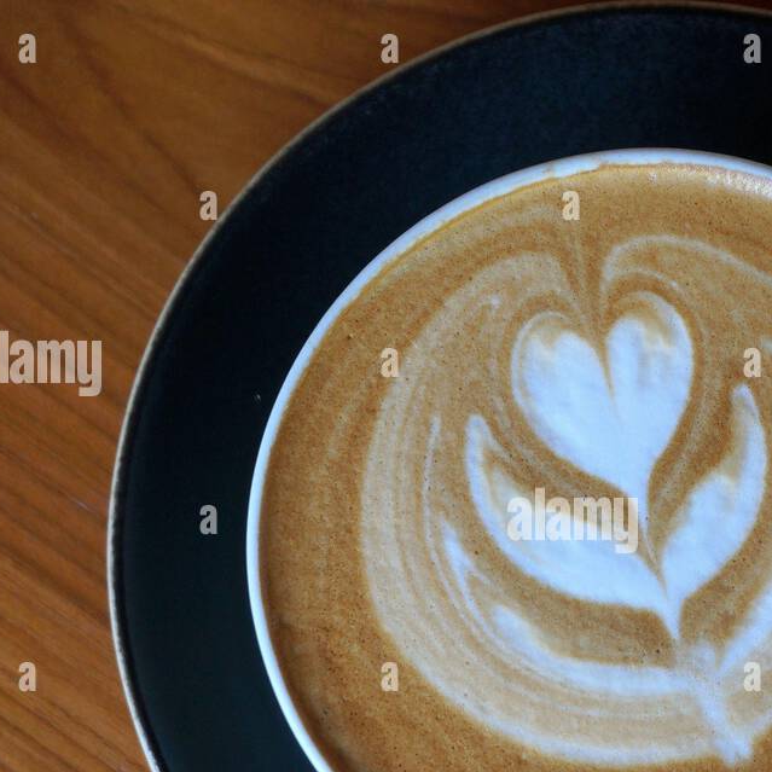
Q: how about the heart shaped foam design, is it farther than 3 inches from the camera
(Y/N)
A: Y
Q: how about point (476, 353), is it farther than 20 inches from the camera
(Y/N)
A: N
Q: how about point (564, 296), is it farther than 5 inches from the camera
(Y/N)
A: Y
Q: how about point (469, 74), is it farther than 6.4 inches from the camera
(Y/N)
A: Y
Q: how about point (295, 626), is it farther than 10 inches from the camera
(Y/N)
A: N
